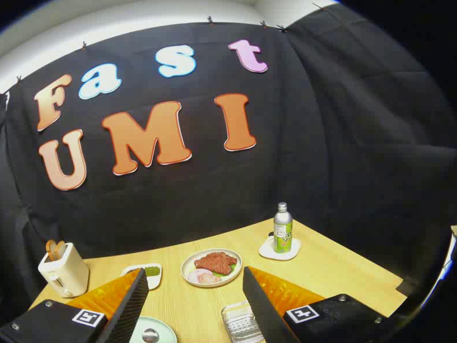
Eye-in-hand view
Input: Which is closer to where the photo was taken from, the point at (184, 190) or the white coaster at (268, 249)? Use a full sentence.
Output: Weighing the point at (184, 190) against the white coaster at (268, 249) for camera distance, the nearer is the white coaster at (268, 249).
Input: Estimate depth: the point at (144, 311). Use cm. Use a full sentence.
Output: In camera coordinates, the point at (144, 311) has a depth of 32.9 centimeters.
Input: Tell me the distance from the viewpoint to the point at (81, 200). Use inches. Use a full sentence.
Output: The point at (81, 200) lies at roughly 26.5 inches from the camera.
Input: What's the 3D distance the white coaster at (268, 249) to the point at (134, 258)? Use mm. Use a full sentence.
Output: Measured point to point, the white coaster at (268, 249) and the point at (134, 258) are 529 millimeters apart.
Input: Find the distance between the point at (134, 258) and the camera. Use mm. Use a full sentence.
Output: In camera coordinates, the point at (134, 258) has a depth of 619 millimeters.
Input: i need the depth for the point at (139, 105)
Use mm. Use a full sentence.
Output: The point at (139, 105) is at a depth of 724 millimeters.
